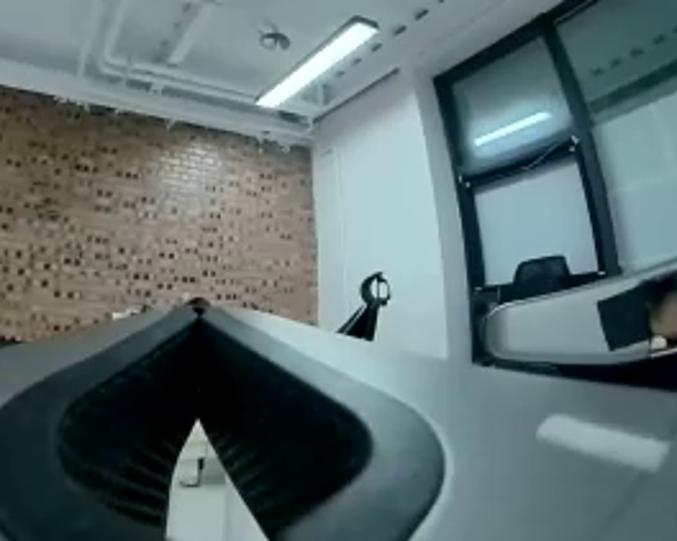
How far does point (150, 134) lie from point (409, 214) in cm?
213.3

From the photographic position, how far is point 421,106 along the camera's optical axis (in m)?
2.84

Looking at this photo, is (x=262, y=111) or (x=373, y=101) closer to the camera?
(x=373, y=101)

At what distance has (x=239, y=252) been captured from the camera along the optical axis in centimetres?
327.3

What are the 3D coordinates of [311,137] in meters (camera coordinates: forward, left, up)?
(3.678, 0.218, 1.273)

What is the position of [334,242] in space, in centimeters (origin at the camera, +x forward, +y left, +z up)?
(359.6, 3.0, 24.6)

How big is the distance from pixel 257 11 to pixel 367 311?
2033mm

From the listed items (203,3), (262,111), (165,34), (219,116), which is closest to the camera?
(203,3)

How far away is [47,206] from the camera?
2224 millimetres

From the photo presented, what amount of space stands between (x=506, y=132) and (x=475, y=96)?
15.09 inches

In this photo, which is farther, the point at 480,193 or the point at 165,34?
the point at 480,193

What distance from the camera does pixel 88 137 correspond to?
2.40 metres

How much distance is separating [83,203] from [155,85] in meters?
1.19

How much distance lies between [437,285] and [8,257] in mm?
2926

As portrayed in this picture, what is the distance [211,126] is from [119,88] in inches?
35.45

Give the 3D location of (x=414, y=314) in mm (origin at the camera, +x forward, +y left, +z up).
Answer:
(2953, -526, -308)

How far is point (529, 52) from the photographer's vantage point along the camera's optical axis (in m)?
2.49

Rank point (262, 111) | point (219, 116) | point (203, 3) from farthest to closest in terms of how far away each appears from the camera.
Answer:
point (262, 111)
point (219, 116)
point (203, 3)

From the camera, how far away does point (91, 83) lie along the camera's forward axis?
2336mm

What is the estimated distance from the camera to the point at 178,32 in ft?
7.42

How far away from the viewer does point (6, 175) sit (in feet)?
6.58

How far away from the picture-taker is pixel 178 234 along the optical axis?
290.6 cm
